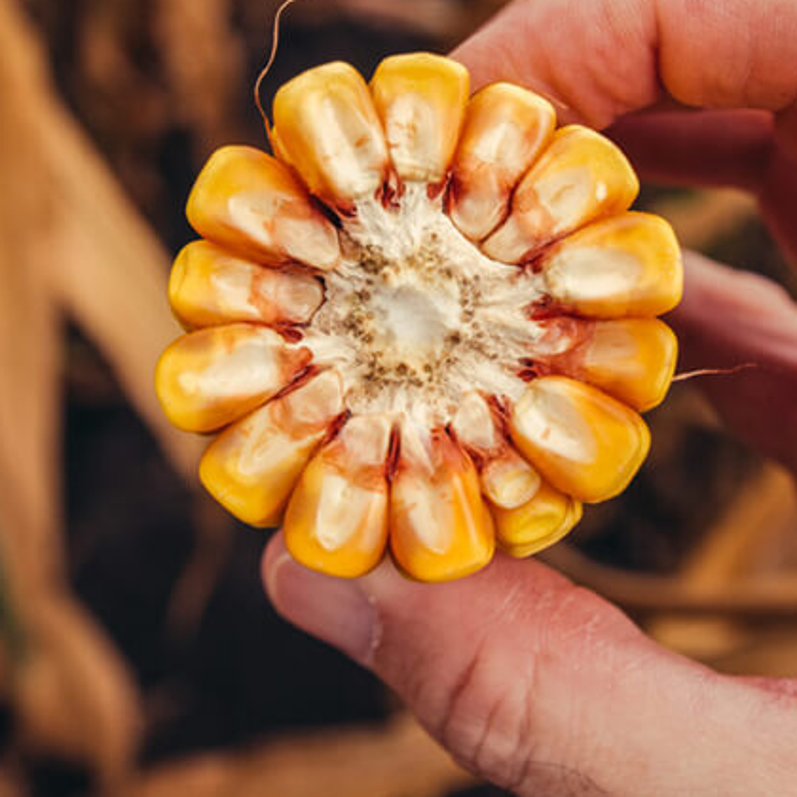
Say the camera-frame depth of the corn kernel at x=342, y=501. Roughly 11.8 centimetres.
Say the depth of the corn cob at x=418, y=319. Roughly 12.4 centimetres.
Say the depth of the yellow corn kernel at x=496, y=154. Roughly 12.3 centimetres.
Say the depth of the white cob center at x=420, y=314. Roughly 12.4 centimetres.
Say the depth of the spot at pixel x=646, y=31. Roughly 14.8 centimetres.
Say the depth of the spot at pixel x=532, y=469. Roughly 12.2 centimetres.
